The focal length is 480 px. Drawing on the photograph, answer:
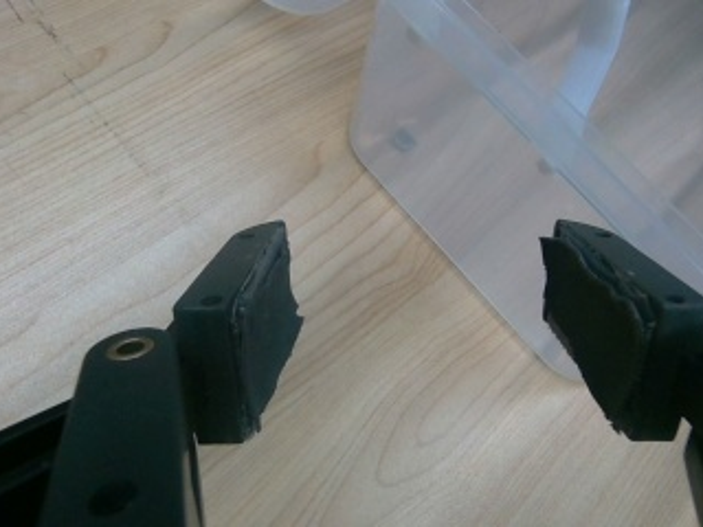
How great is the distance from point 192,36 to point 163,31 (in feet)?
0.043

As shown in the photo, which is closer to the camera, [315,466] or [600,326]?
[600,326]

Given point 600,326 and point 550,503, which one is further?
point 550,503

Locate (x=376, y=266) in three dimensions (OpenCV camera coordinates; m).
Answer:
(0.011, 0.001, 0.210)

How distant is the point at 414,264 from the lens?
213 mm

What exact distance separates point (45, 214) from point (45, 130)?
0.039 metres

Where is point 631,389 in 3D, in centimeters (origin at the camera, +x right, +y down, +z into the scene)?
(4.6, 2.1, 7.4)

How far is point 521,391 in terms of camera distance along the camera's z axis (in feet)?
0.656

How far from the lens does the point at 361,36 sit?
256mm

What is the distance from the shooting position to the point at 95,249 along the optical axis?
0.630 ft

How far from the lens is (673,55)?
0.980ft

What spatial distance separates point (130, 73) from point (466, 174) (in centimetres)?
16.1

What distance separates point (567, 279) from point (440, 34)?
84 millimetres

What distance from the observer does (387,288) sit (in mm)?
207

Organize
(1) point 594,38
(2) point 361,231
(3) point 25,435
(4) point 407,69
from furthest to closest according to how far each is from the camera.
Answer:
(2) point 361,231
(4) point 407,69
(1) point 594,38
(3) point 25,435

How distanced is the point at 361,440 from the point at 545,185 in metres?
0.115

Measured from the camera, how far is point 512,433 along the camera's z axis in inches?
7.60

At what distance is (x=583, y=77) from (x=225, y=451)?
0.167 meters

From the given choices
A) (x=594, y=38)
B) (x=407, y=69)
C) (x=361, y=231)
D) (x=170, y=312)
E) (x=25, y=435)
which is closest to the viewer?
(x=25, y=435)

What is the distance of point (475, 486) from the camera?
0.601 ft

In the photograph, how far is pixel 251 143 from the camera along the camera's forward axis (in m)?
0.220

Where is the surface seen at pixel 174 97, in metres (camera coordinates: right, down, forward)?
(-0.080, -0.076, 0.222)

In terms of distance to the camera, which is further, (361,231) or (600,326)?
(361,231)
